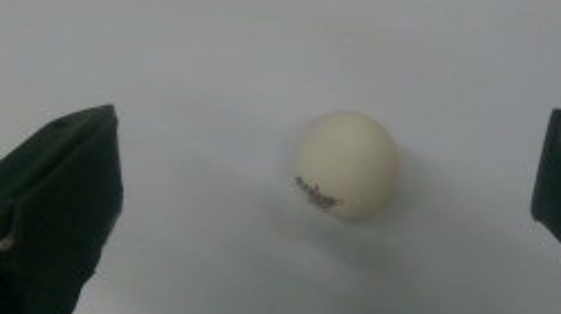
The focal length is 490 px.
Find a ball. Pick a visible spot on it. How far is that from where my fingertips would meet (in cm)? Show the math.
Where the fingertips would meet: pixel (316, 133), depth ≈ 11.2 cm
Ball: pixel (346, 167), depth ≈ 16.9 cm
Forward = object depth − fingertip depth = 16.9 − 11.2 = 5.7 cm
Right of the fingertips ≈ 1.5 cm
Down from the fingertips ≈ 1.5 cm
Straight-line distance = √(forward² + right² + down²) = √(5.7² + 1.5² + 1.5²) = 6.1 cm
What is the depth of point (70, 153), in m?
0.074
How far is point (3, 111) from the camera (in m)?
0.234
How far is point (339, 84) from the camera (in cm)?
23.2
